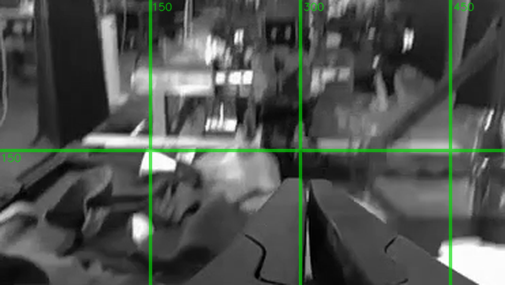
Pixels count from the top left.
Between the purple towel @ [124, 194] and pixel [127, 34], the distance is 180.9 inches.
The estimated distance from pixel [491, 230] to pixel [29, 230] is 21.6 inches.
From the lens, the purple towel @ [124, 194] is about 21.2 inches away.
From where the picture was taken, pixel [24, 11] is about 177.5 inches away.
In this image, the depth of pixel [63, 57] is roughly 135.9 inches.
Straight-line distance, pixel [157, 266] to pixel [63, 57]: 134.0 inches.
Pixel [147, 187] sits 22.2 inches from the camera.
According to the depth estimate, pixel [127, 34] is 188.9 inches from the camera.
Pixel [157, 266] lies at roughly 17.2 inches from the camera.
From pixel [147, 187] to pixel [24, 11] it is 186.0 inches.
